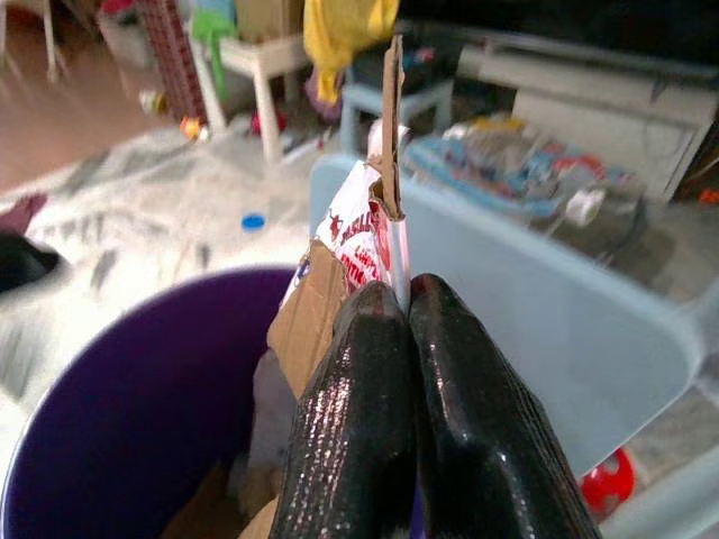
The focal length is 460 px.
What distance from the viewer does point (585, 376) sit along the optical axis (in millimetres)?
343

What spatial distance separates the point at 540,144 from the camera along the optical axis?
1.301 m

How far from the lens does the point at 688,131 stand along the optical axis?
1.257 meters

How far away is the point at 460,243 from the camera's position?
1.232 feet

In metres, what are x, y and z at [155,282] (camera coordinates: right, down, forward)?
(-0.555, 0.048, 1.232)

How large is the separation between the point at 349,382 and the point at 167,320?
1.143 ft

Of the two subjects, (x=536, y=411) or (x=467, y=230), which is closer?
(x=536, y=411)

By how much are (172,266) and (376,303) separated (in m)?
1.310

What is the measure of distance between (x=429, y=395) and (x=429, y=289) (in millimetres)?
24

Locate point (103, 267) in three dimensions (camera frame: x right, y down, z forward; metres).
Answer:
(-0.723, 0.009, 1.282)

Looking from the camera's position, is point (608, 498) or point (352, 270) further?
point (608, 498)

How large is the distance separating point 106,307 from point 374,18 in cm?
116.6

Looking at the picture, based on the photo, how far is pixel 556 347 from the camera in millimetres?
350

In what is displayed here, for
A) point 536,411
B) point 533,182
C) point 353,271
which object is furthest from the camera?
point 533,182

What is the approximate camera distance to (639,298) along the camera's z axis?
0.305 m

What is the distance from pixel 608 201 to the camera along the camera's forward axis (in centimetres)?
104.9

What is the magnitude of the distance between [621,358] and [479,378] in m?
0.309

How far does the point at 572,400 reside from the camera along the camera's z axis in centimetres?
35.8

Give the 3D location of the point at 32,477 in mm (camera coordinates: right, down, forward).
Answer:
(-202, 131, 281)

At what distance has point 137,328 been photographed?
0.357 metres

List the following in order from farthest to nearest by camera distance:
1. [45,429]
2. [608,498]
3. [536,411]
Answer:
1. [608,498]
2. [45,429]
3. [536,411]

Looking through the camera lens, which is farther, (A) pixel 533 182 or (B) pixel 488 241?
(A) pixel 533 182

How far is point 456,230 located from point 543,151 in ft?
3.456
